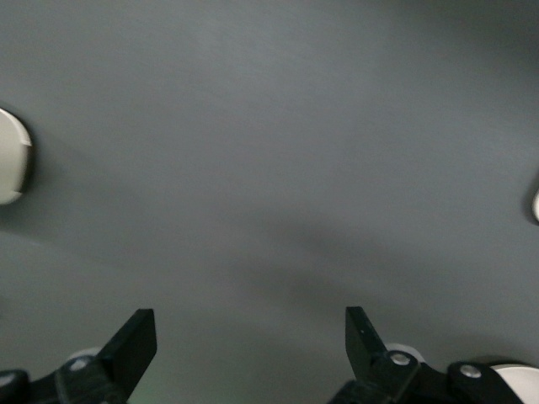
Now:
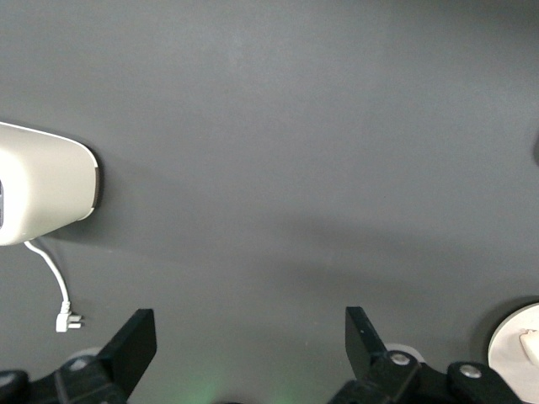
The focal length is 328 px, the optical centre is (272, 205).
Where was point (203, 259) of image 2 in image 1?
[143, 268]
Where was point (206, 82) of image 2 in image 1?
[170, 65]
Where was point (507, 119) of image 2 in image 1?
[500, 161]
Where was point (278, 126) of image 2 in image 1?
[247, 130]
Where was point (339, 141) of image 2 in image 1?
[314, 158]
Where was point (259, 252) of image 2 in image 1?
[208, 269]
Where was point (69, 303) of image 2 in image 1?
out of view
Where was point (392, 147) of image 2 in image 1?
[371, 174]
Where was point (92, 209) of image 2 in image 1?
[17, 194]
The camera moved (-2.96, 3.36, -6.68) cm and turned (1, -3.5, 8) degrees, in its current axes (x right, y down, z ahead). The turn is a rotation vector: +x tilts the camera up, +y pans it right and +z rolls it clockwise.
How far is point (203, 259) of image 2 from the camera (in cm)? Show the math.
Match in image 1: (143, 268)
Lens distortion: small
Corrected for the turn = (143, 268) rotated by (-1, 3.5, -8) degrees = (175, 288)
Parallax in y = 288 - 259 = 29 px
Pixels from centre = 288 - 205 = 83 px
Depth = (focal length * move down - pixels from centre * move ahead) / parallax = (328 * 3.36 - 83 * (-6.68)) / 29 = (1102.08 - (-554.44)) / 29 = 1656.52 / 29 = 57.1 cm
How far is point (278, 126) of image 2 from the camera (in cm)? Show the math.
Match in image 1: (247, 130)
Lens distortion: small
Corrected for the turn = (247, 130) rotated by (-1, 3.5, -8) degrees = (257, 139)
Parallax in x = 257 - 278 = -21 px
Pixels from centre = 257 - 272 = -15 px
Depth = (focal length * move right - pixels from centre * move ahead) / parallax = (328 * (-2.96) - (-15) * (-6.68)) / (-21) = (-970.88 - 100.2) / (-21) = -1071.08 / (-21) = 51.0 cm
